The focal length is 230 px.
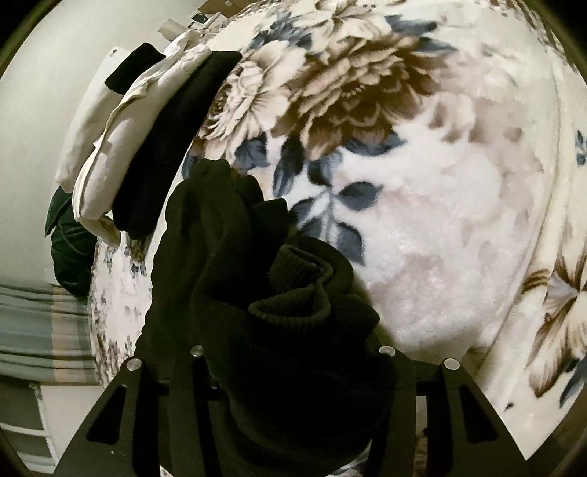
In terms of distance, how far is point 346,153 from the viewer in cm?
15.0

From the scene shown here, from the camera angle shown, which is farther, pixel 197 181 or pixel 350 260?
pixel 197 181

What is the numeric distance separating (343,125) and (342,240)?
9.3cm

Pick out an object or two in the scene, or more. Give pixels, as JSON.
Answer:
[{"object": "ribbed cuff", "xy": [294, 286]}, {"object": "dark green cloth", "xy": [70, 250]}]

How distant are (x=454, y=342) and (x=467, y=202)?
8.3 cm

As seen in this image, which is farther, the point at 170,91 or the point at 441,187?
the point at 170,91

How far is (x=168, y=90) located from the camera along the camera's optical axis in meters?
0.240

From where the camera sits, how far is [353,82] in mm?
155

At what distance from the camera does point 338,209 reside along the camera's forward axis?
0.150 meters

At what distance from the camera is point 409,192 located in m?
0.123

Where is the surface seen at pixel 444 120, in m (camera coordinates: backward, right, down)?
(-0.110, 0.104, -0.090)

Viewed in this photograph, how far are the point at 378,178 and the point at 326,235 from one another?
53 millimetres

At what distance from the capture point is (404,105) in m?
0.127

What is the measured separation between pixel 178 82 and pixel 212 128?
118 mm

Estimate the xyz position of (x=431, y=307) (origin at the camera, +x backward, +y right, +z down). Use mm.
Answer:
(-109, 80, 33)

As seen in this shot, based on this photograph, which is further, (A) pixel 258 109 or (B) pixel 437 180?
(A) pixel 258 109

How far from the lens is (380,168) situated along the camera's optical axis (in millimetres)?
135

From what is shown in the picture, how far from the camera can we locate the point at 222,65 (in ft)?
0.848
